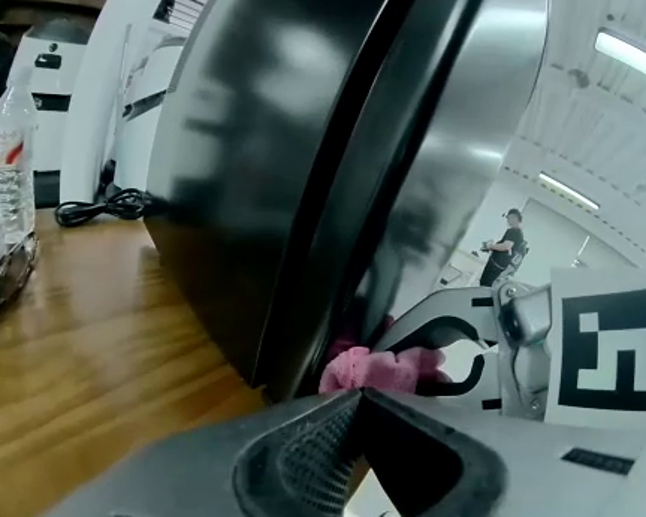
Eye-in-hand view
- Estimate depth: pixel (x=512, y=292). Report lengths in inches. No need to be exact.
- 4 in.
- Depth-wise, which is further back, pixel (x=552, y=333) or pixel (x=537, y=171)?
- Pixel (x=537, y=171).
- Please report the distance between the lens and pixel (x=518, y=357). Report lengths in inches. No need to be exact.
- 4 in.
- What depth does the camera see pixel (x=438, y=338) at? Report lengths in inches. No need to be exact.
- 6 in.
